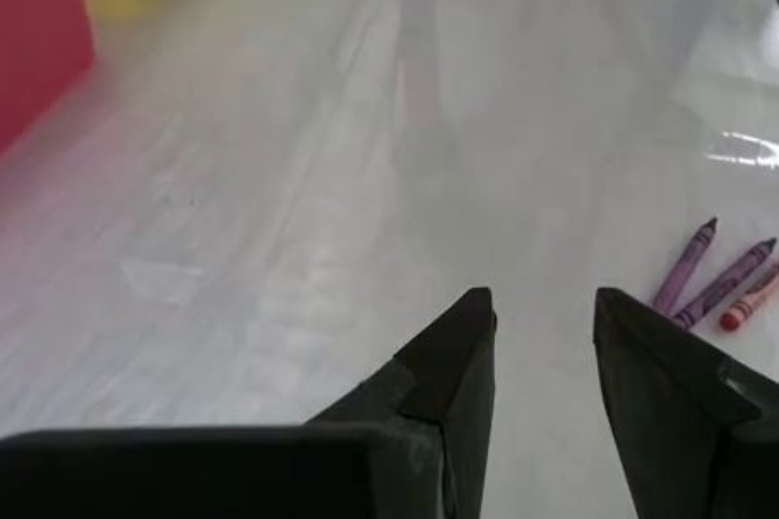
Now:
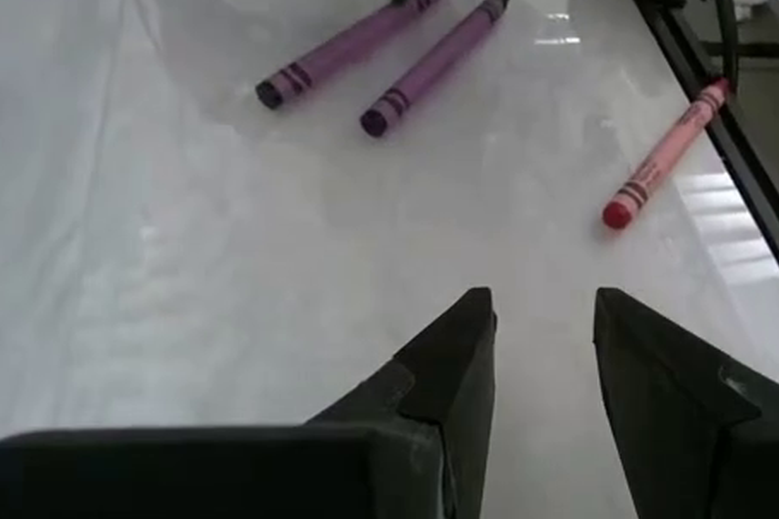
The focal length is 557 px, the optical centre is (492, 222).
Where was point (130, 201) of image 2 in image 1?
[529, 386]
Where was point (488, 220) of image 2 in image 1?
hidden
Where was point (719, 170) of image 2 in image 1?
out of view
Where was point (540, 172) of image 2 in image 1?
out of view
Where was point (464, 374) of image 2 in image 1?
on the gripper
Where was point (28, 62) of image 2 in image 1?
[467, 265]
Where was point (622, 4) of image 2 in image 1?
out of view
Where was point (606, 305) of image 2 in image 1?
on the gripper
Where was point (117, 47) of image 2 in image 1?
[515, 259]
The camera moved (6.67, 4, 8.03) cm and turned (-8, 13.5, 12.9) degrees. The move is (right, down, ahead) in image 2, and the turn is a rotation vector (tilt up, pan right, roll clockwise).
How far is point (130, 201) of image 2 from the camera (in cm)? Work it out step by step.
In image 1: (529, 386)
Lens distortion: small
Without the rotation = (529, 386) rotated by (8, -13.5, -12.9) degrees = (425, 308)
Shift in x = 425 - 130 = 295 px
Pixels from centre = 425 - 492 = -67 px
Depth = (focal length * move right - pixels from centre * move ahead) / shift = (557 * 6.67 - (-67) * 8.03) / 295 = (3715.19 - (-538.01)) / 295 = 4253.2 / 295 = 14.4 cm
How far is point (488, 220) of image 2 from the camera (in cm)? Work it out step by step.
In image 1: hidden, so can't triangulate
Depth ~ 16.7 cm
